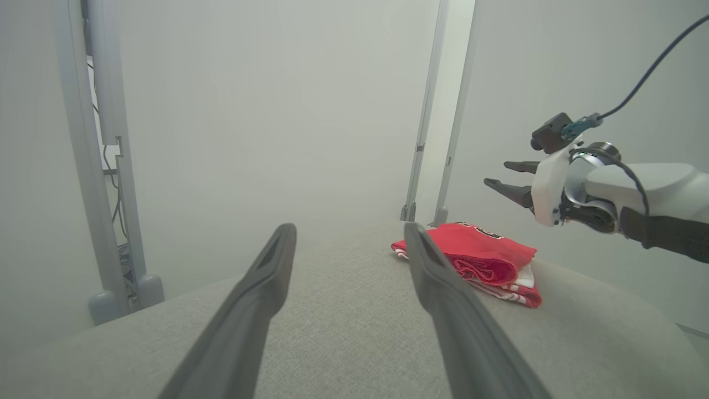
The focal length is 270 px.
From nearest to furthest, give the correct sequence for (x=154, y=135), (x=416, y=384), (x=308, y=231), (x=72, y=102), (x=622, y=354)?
(x=416, y=384), (x=622, y=354), (x=72, y=102), (x=154, y=135), (x=308, y=231)

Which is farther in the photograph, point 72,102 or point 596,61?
point 596,61

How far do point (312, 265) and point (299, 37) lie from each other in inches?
20.14

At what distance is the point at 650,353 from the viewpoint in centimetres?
27.5

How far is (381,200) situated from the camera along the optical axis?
1.001 metres

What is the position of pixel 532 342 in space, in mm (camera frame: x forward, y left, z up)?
(276, -184, -133)

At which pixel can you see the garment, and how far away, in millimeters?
(470,258), 352 millimeters

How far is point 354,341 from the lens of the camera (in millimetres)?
241

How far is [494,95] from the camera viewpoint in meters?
0.851

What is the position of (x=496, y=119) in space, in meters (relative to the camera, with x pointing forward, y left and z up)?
(0.858, -0.453, 0.301)

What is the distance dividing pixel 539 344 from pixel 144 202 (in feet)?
1.994

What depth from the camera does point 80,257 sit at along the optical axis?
1.329ft

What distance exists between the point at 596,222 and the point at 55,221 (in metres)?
0.717

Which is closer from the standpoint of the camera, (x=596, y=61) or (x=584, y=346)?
(x=584, y=346)

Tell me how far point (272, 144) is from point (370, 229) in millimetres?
298

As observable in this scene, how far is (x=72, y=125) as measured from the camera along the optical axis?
361 millimetres

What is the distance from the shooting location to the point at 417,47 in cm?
89.9

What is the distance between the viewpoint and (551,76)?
73.0cm
